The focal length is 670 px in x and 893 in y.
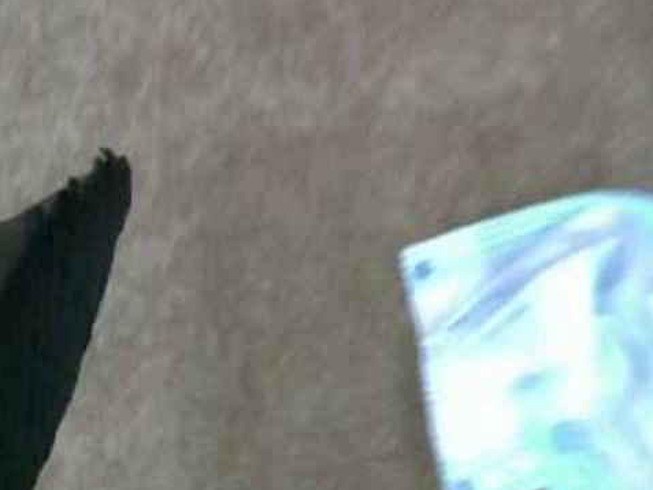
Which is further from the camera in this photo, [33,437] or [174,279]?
[174,279]

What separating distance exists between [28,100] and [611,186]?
25.3cm

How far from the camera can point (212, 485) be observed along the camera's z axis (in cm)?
25.9

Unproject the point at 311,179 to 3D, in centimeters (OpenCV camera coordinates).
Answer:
(-0.6, -2.1, 28.1)

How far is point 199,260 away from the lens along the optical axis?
0.278 metres

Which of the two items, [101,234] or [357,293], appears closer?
[101,234]

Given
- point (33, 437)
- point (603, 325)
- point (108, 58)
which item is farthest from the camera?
point (108, 58)

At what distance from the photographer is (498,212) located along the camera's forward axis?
27.0cm

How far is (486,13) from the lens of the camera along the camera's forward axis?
11.41 inches

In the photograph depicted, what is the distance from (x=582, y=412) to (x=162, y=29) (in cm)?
21.3

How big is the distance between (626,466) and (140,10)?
0.802 feet

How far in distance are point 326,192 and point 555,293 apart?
0.098m

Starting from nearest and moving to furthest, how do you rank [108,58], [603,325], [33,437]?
[33,437] → [603,325] → [108,58]

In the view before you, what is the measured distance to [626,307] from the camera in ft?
0.749

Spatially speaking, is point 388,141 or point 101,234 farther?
point 388,141

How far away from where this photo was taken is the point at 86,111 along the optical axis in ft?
0.973

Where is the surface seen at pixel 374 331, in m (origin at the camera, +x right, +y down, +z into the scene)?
(0.019, 0.025, 0.265)

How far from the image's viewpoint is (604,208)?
0.244m

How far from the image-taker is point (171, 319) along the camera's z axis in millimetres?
274

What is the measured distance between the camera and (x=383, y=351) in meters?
0.264

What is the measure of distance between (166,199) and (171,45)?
55 mm

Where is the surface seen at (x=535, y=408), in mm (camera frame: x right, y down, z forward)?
(72, 42, 231)

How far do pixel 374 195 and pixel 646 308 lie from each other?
0.108 metres
